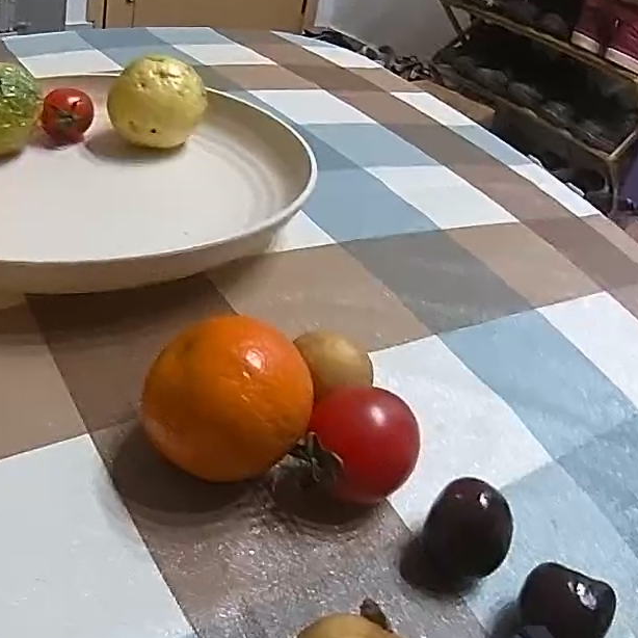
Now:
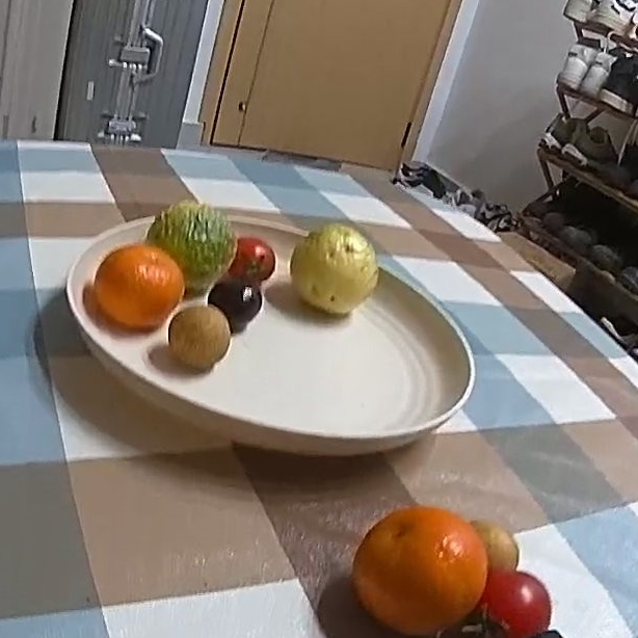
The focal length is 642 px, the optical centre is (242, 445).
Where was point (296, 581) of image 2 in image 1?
[86, 436]
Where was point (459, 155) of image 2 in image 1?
[364, 15]
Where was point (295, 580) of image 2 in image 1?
[85, 435]
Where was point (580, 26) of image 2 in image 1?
out of view
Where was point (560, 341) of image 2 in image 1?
[449, 151]
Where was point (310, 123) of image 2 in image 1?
[202, 3]
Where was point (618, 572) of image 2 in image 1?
[527, 384]
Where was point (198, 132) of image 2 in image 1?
[88, 31]
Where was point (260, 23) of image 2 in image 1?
out of view
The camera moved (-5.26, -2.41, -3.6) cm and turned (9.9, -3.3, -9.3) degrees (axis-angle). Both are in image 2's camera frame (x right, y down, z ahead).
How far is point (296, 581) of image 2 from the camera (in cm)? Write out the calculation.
Same point in image 1: (86, 436)
Lens distortion: small
With the camera's turn undone = (86, 436) rotated by (-9.9, 3.3, 9.3) degrees = (118, 525)
Disparity in x = 118 − 296 = -178 px
Pixels from centre = 118 − 242 = -124 px
Depth = (focal length × move right − pixels from centre × move ahead) ÷ disparity = (642 × (-5.26) − (-124) × (-3.6)) ÷ (-178) = (-3376.92 − 446.4) ÷ (-178) = -3823.32 ÷ (-178) = 21.5 cm
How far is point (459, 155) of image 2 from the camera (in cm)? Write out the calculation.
Same point in image 1: (364, 15)
Lens distortion: too large to triangulate
Depth ≈ 235.5 cm
